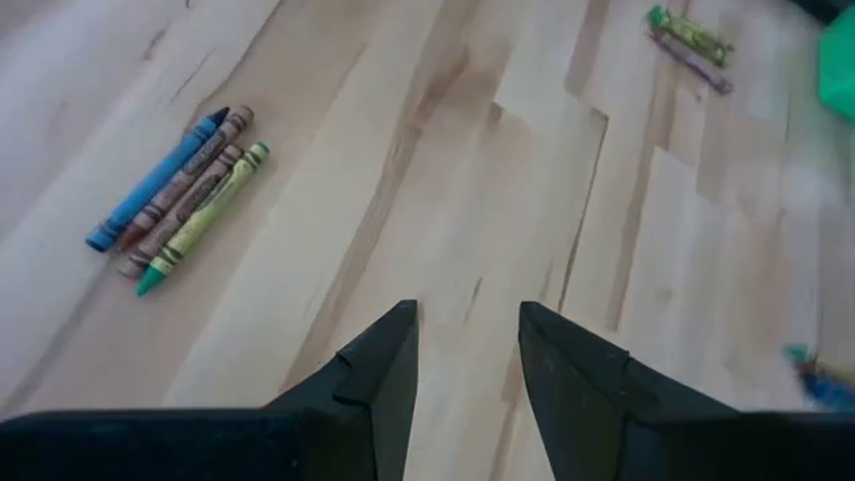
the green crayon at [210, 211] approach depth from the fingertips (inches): 4.1
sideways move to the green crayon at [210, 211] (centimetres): left 11.7
